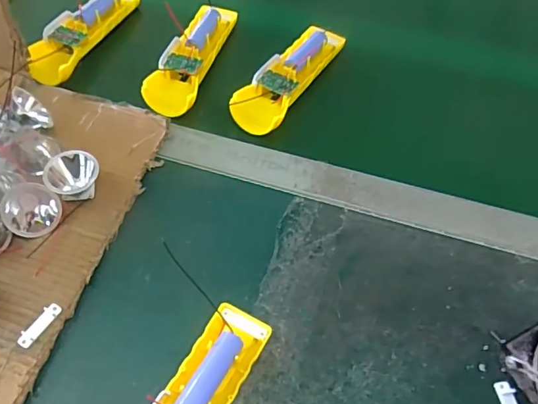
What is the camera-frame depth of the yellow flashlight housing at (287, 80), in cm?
46.9
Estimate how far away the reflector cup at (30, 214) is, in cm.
37.5
